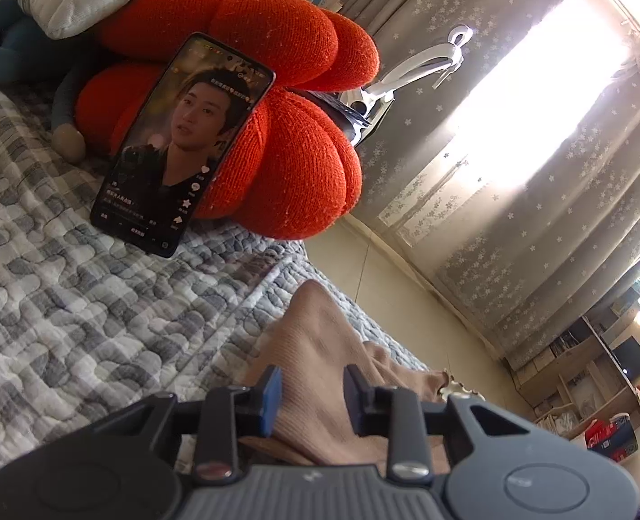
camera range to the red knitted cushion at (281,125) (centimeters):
29.3
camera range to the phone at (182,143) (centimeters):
21.9
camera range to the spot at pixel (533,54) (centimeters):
136.2
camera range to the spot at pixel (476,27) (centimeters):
139.3
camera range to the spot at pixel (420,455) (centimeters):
6.2
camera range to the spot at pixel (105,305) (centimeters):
17.7
